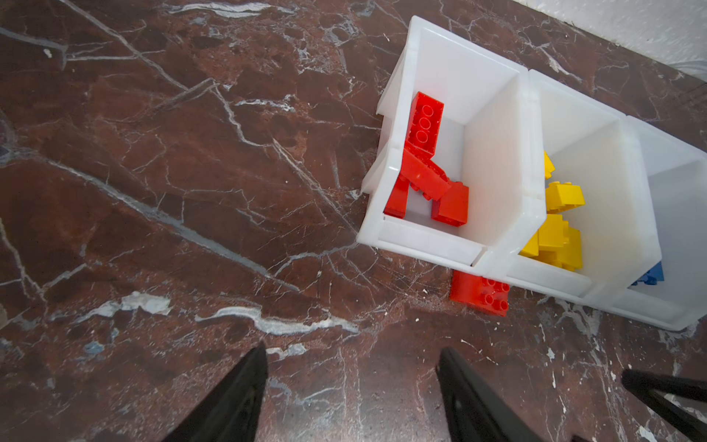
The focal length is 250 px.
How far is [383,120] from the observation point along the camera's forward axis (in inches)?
10.86

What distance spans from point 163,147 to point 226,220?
3.16 inches

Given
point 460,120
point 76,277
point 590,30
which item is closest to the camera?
point 76,277

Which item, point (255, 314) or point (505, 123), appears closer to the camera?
point (255, 314)

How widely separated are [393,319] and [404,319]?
0.44 inches

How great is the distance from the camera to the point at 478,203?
0.787ft

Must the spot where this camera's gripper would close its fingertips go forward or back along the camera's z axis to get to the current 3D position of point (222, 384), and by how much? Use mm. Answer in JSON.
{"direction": "back", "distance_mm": 20}

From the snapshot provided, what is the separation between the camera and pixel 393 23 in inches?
12.56

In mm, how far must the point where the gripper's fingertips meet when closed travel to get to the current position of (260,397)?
34

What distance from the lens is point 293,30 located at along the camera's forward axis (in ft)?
0.909

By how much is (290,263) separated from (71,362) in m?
0.151

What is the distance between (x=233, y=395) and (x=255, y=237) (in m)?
0.153

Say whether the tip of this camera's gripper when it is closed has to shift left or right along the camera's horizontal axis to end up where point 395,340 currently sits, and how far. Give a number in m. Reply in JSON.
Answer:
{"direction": "right", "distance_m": 0.039}

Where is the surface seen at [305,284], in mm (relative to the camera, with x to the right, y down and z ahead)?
(-40, 52, 212)

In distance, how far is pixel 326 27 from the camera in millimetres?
290

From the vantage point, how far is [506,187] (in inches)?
8.29

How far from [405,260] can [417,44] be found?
0.176 meters

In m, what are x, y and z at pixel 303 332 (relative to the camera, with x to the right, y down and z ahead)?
(-0.040, 0.086, 0.203)

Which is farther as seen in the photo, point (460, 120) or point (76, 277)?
point (460, 120)

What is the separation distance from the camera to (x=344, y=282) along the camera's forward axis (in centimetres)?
22.1

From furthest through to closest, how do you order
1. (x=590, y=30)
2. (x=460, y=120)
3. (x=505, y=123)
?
(x=590, y=30)
(x=460, y=120)
(x=505, y=123)

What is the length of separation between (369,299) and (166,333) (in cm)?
15.6

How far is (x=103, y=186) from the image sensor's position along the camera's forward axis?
19.3 centimetres

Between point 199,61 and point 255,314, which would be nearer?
point 255,314

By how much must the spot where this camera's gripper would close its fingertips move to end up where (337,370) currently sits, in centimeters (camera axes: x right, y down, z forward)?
(-1.1, 6.3, 10.7)

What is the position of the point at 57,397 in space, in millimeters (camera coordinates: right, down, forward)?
(-187, 106, 158)

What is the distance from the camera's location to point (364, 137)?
264 millimetres
